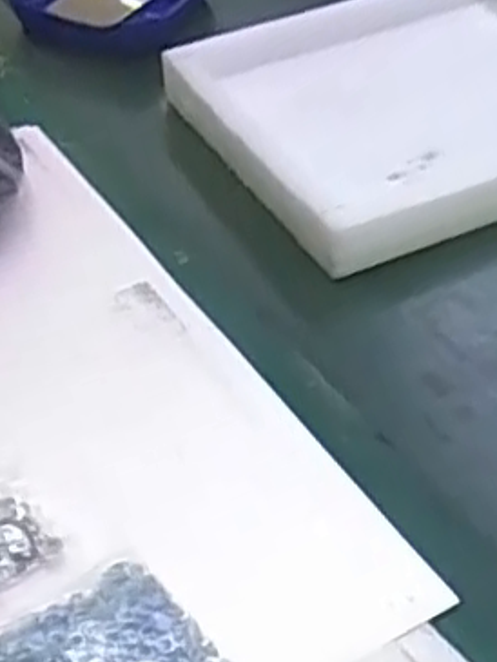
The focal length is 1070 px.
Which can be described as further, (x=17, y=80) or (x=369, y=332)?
(x=17, y=80)

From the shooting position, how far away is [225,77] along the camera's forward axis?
95.0 centimetres

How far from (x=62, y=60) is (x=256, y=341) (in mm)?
440

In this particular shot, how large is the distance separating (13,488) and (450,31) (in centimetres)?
58.0

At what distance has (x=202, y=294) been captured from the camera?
2.523 feet

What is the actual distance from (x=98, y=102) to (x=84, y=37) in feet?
0.308

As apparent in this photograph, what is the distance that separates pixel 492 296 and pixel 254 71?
32.6 cm

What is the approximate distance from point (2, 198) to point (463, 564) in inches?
17.05

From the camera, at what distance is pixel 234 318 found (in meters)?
0.749

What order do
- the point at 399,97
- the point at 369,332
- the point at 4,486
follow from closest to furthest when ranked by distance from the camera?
1. the point at 4,486
2. the point at 369,332
3. the point at 399,97

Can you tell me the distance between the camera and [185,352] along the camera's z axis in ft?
2.366

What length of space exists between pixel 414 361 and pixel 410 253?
0.105 m

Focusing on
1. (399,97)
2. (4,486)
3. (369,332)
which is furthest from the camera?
(399,97)

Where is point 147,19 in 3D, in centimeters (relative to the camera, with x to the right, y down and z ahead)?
(-9.5, -29.2, 104.3)

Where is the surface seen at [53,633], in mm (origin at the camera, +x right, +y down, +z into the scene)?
(-99, 153, 530)

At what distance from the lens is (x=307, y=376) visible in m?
0.705

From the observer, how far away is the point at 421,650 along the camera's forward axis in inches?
19.84

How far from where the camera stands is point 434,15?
966 millimetres

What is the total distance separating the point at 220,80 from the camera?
0.950 meters

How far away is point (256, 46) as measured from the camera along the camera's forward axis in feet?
3.136

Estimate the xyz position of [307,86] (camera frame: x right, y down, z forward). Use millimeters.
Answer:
(51, -211, 956)

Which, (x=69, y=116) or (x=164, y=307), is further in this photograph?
(x=69, y=116)
